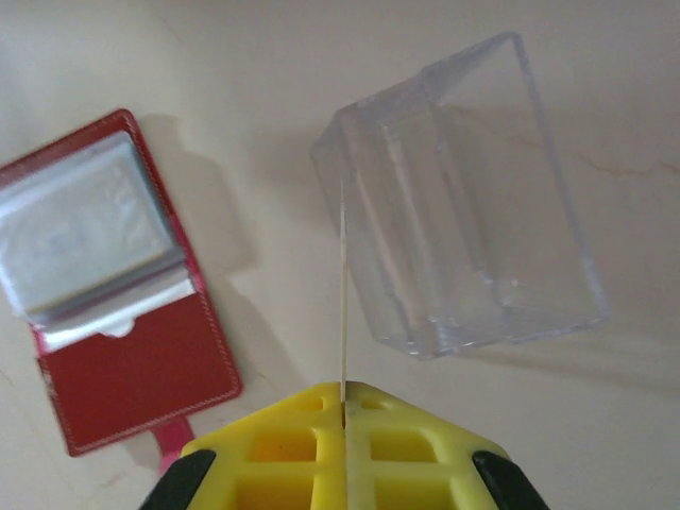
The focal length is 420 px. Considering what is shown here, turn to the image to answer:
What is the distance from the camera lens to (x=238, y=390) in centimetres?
21.7

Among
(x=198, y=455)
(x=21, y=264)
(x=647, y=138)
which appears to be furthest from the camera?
(x=21, y=264)

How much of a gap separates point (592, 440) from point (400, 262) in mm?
129

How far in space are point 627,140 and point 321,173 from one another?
0.143 m

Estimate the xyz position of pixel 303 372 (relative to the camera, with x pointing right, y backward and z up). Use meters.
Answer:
(-0.018, -0.216, -0.061)

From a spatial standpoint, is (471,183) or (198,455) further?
(471,183)

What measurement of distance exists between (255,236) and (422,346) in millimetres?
101

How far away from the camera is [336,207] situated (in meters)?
0.207

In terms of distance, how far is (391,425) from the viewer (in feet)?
0.232

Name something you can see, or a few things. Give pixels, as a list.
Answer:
- thin orange-yellow credit card (343,287)
- clear rectangular plastic box (468,213)

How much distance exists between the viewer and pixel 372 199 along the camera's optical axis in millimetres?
205

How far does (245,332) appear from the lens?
217 mm

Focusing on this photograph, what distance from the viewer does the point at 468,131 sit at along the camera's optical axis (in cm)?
19.7

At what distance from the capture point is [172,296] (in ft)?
0.701

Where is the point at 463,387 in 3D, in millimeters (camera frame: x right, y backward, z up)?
(63, -208, -66)

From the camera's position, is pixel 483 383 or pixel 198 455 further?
pixel 483 383

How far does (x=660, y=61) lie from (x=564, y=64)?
0.135 ft

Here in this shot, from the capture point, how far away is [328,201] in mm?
207
